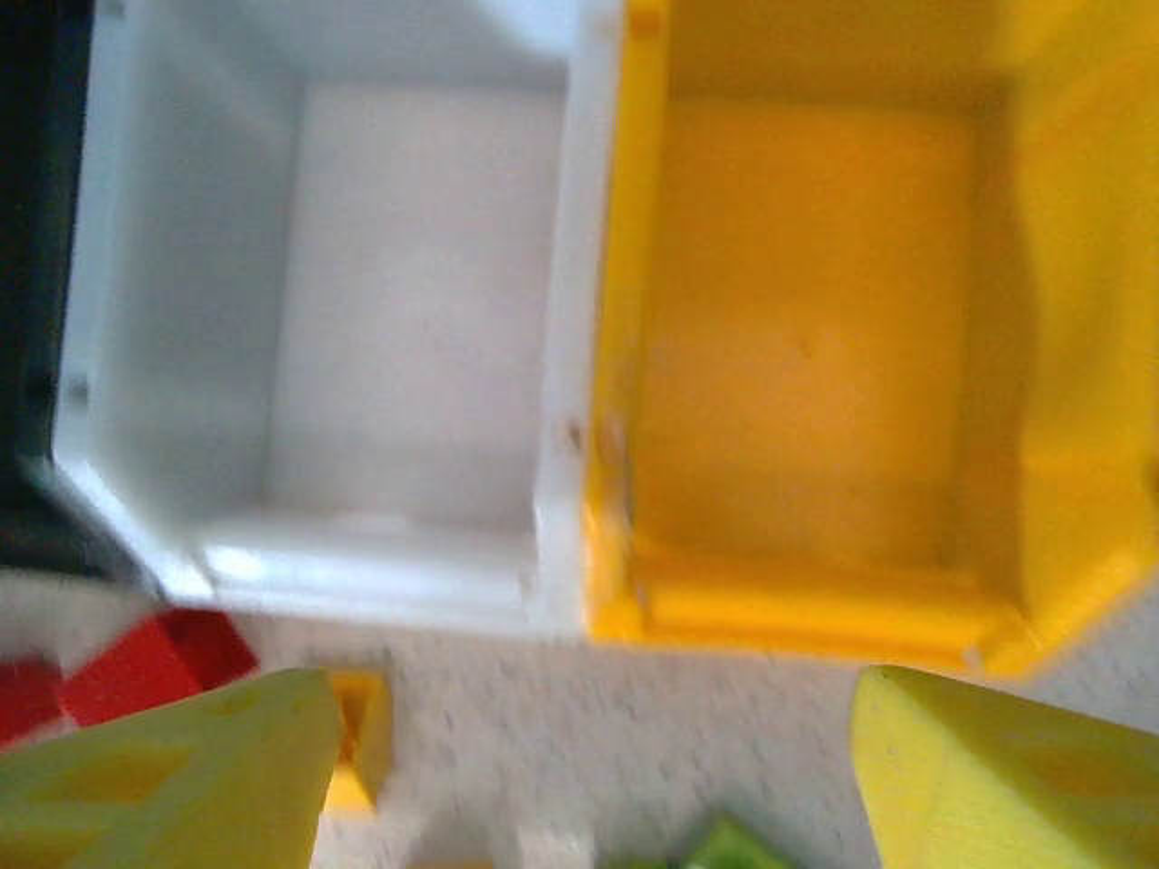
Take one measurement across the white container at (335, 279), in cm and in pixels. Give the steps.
Physical span ~ 12.0 cm
Edge pixels: (71, 285), (593, 318)
Span in the image = sqrt((593 - 71)**2 + (318 - 285)**2) = 523 px
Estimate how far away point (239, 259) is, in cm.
20.7
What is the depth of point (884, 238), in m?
0.221
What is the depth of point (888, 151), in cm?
22.1
